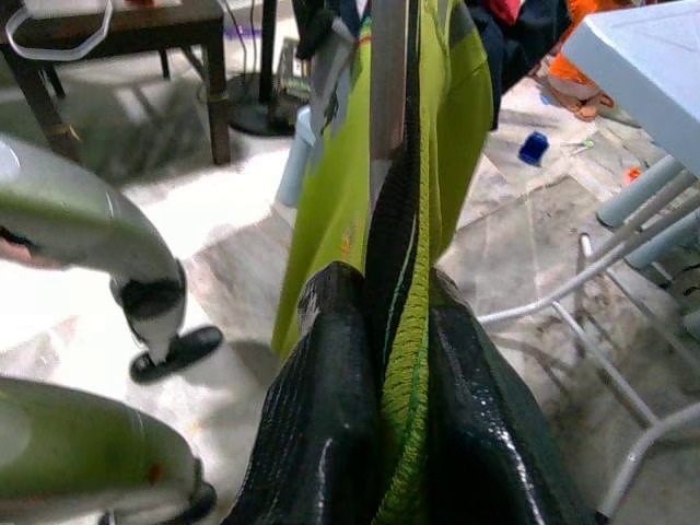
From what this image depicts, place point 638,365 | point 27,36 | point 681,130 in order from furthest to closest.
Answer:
point 638,365 → point 27,36 → point 681,130

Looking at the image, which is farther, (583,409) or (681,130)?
(583,409)

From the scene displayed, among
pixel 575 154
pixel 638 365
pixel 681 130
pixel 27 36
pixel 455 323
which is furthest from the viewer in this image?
pixel 575 154

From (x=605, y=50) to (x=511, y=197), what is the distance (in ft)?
2.885

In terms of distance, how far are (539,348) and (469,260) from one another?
0.274 m

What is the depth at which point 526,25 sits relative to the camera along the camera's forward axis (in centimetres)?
76.0

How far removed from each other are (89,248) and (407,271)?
0.439 meters

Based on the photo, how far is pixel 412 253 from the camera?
68mm

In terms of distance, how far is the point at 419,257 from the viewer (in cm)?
6.7

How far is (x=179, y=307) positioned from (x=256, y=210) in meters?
0.528

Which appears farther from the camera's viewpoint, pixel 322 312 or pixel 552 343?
pixel 552 343

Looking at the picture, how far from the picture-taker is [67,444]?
0.315 m

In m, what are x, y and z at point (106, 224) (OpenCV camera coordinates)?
(-0.230, -0.032, 0.419)

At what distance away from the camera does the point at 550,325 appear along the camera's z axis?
1106 mm

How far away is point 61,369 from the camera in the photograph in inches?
33.30

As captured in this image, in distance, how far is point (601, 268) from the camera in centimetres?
89.7

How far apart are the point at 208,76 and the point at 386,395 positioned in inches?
41.06

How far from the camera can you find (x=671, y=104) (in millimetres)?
439

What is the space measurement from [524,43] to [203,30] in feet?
2.026

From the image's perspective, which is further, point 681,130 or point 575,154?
point 575,154

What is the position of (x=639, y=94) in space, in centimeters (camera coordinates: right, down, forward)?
(30.2, -17.1, 45.7)

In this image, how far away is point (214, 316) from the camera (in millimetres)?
960

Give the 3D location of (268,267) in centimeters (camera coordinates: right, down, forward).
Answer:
(-18.9, 2.1, 104.5)
